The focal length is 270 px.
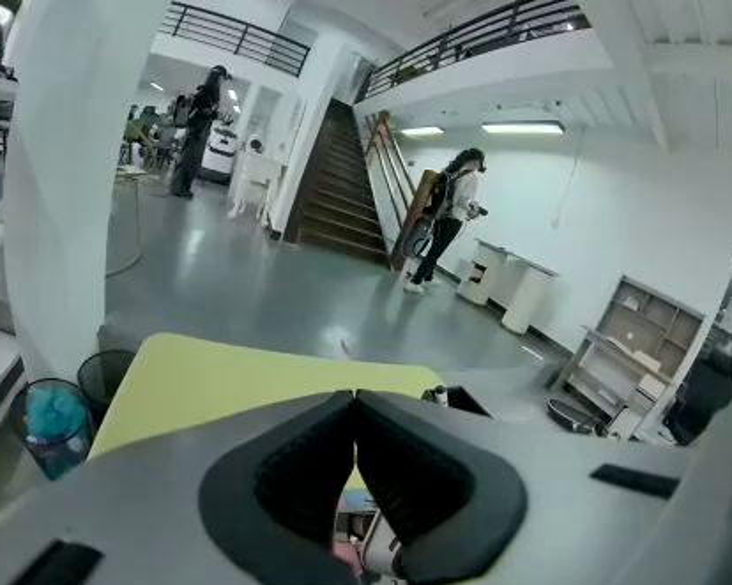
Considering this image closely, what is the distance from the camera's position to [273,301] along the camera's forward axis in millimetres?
1437

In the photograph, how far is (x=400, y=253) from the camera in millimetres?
3042

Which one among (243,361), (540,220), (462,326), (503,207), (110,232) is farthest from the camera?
(503,207)

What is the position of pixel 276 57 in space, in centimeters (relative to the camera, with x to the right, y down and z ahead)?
(-189.3, -506.1, 432.5)

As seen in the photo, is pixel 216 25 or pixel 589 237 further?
pixel 216 25

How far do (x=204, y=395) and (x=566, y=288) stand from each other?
10.734 ft

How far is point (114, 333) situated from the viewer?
716mm

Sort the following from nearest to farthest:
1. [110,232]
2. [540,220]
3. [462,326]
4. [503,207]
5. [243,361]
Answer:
[243,361], [110,232], [462,326], [540,220], [503,207]

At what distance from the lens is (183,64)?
357.7 centimetres

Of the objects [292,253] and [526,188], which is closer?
[292,253]

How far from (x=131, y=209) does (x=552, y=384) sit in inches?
158.68

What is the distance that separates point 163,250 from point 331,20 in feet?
21.604

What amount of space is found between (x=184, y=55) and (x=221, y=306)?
599.0 cm

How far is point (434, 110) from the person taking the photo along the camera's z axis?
3561mm

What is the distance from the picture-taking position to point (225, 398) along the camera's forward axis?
35.5 cm

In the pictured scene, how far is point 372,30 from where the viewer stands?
4501 mm

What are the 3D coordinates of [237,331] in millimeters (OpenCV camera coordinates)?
(-543, 175, 1078)

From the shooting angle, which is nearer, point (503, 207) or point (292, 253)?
point (292, 253)

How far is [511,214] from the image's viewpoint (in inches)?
123.69

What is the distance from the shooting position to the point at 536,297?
2.534m

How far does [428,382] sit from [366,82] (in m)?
6.679

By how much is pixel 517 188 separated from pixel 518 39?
1.806 m

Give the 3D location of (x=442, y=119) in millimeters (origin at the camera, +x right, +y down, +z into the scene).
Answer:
(1332, -2865, 3871)
